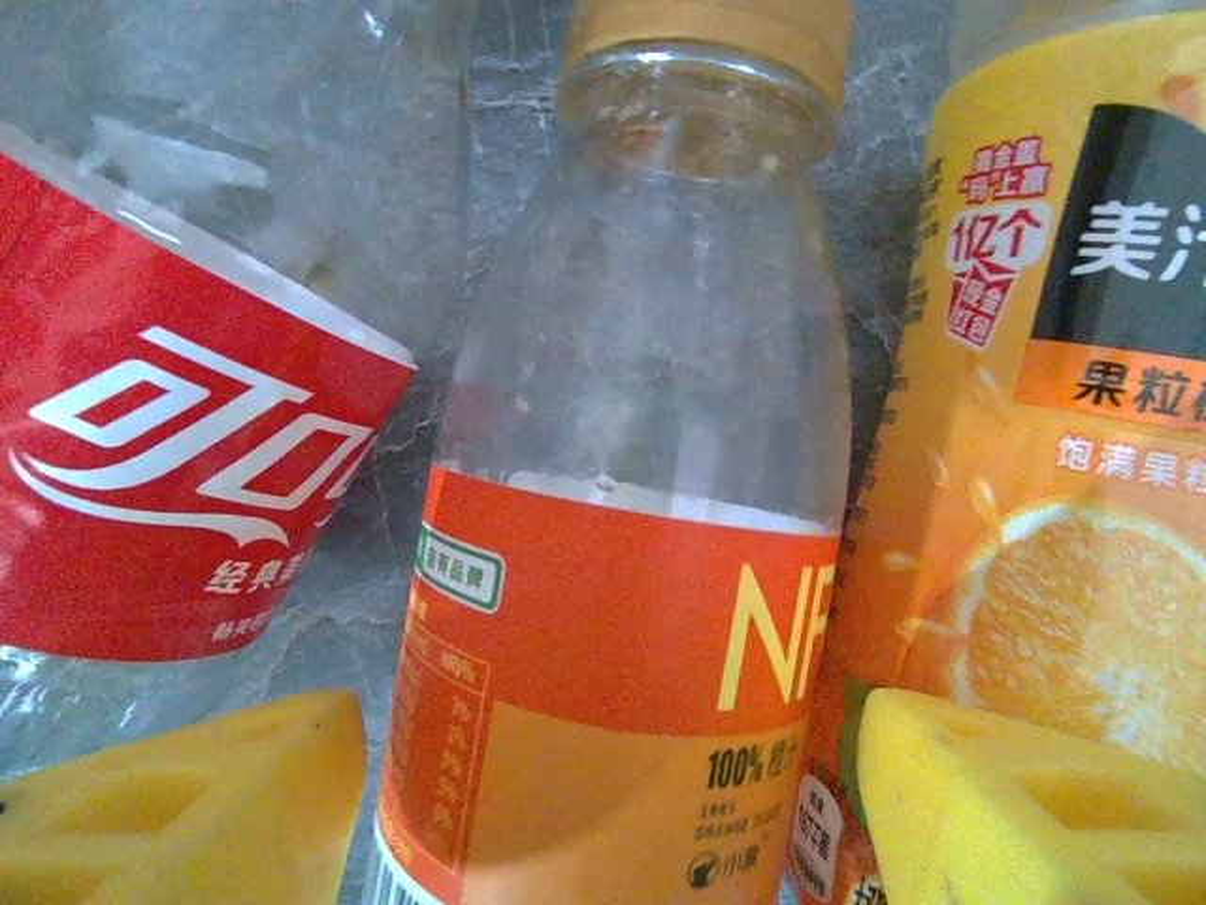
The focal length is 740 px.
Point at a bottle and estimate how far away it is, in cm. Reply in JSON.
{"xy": [637, 485], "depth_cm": 7.9}
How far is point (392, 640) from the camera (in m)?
0.137
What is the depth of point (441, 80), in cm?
13.0
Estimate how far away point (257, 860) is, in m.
0.067
